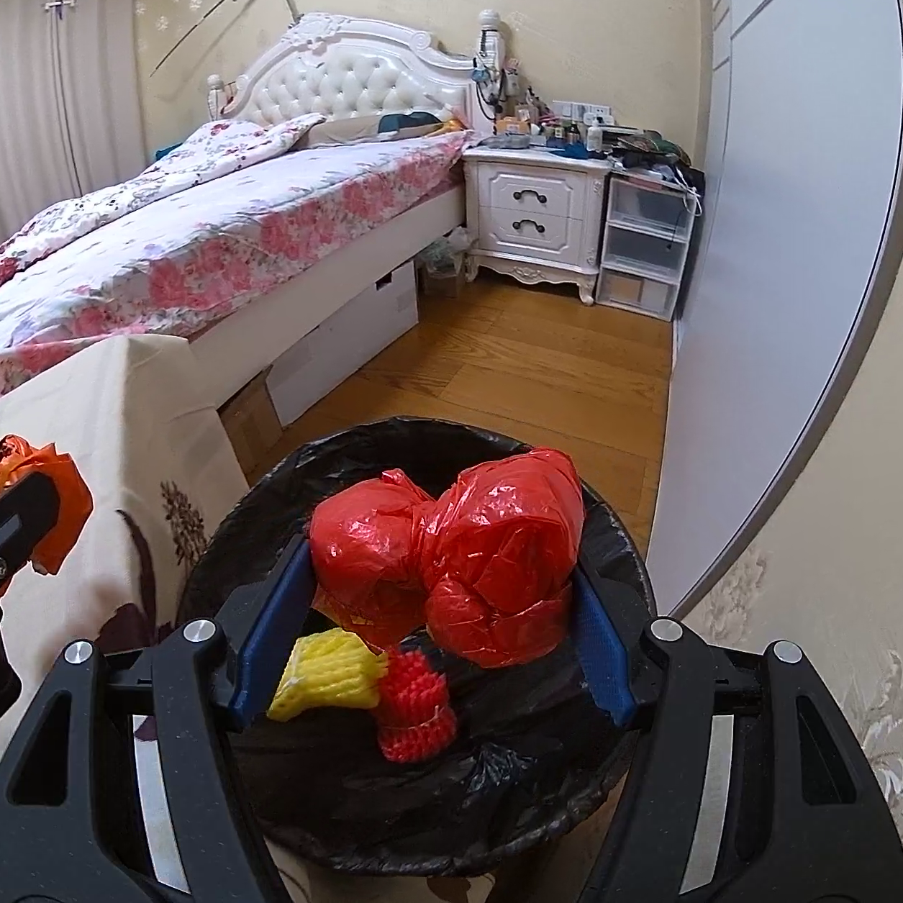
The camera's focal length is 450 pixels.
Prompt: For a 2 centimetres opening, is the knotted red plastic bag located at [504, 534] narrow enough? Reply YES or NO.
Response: NO

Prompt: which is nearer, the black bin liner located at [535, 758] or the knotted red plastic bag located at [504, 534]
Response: The knotted red plastic bag

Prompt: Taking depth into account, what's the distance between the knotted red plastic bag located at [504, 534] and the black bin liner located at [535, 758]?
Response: 8 inches

